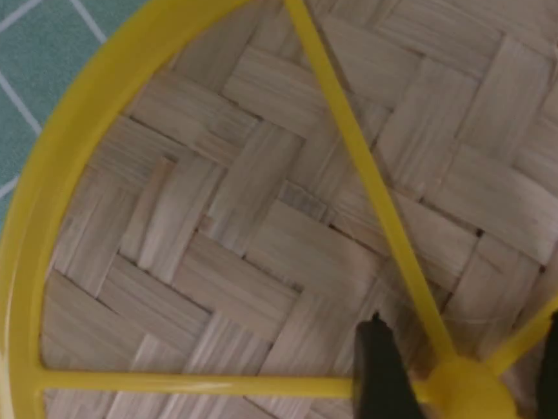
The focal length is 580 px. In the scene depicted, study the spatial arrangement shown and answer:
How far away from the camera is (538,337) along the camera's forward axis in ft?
0.44

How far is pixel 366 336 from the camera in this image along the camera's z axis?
104 millimetres

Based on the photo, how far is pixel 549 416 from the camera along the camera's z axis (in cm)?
11.0

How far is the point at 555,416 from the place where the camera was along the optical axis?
0.352 ft

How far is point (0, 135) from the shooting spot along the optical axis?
0.715ft
